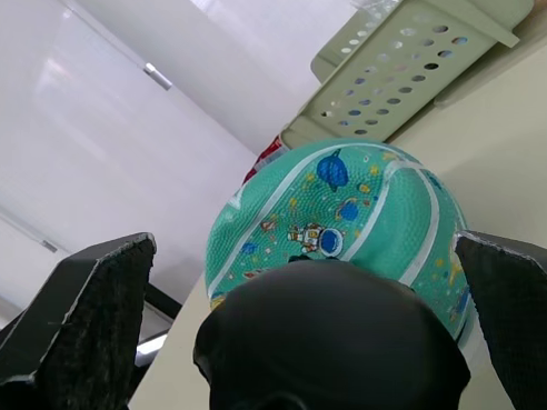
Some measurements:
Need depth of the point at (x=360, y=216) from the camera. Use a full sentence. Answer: From the lens, the point at (x=360, y=216) is about 236 mm away.
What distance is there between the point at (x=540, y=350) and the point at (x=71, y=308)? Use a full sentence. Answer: The point at (x=71, y=308) lies at a distance from the point at (x=540, y=350) of about 74 mm.
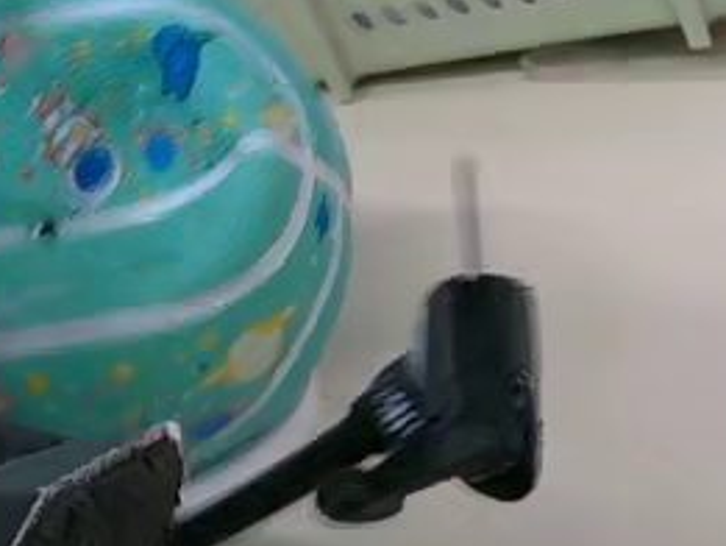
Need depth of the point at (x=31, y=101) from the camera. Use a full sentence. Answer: From the lens, the point at (x=31, y=101) is about 313 mm away.
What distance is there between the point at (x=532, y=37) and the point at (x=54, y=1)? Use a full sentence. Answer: The point at (x=54, y=1) lies at a distance from the point at (x=532, y=37) of about 310 mm.
